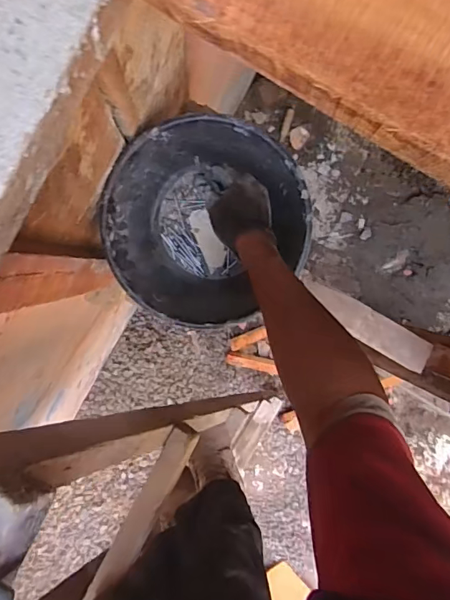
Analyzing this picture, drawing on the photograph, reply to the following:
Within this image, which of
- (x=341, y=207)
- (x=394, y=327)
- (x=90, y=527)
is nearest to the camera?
(x=394, y=327)

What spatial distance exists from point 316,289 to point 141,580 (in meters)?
0.542

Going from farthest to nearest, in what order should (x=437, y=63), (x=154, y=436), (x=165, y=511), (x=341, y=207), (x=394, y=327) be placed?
(x=341, y=207), (x=165, y=511), (x=394, y=327), (x=154, y=436), (x=437, y=63)

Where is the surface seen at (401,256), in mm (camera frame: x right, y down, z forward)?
(846, -210, 2283)

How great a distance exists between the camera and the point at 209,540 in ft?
2.320

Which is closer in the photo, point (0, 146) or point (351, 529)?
point (0, 146)

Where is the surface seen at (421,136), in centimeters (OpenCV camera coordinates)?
(6.7, -5.6, 16.4)

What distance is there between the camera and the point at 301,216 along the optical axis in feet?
2.113

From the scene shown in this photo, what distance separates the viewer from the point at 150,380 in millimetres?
2089

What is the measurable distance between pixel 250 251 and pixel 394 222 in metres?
1.865

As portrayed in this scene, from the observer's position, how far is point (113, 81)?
0.462 meters

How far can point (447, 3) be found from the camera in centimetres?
15.7

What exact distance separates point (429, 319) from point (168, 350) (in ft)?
4.183

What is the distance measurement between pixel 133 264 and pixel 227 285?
0.197 meters

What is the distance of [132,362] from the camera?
2.067 m

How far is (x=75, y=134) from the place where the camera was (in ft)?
1.497

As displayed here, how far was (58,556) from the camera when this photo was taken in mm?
1910

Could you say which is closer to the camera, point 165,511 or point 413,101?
point 413,101

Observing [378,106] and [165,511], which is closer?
[378,106]

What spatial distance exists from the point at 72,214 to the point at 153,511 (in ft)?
1.527

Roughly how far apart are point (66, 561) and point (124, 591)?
4.638 ft

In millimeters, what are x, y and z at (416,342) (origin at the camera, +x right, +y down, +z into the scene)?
(337, 75, 841)

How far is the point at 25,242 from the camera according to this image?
47.0 centimetres
